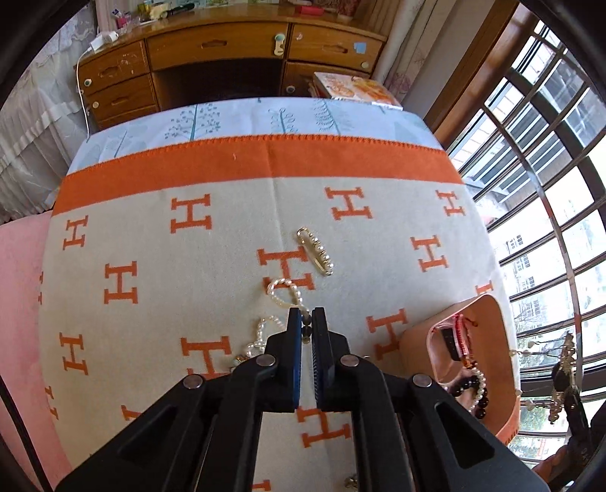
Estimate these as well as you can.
Depth of the spot at pixel (406, 203) from the viewer?

27.2 centimetres

Looking at this photo, what's the depth of the orange-and-cream H-patterned blanket near (227, 211)?

22.9 centimetres

Point to a peach tray, then give the depth in cm.

(488, 314), 20.5 centimetres

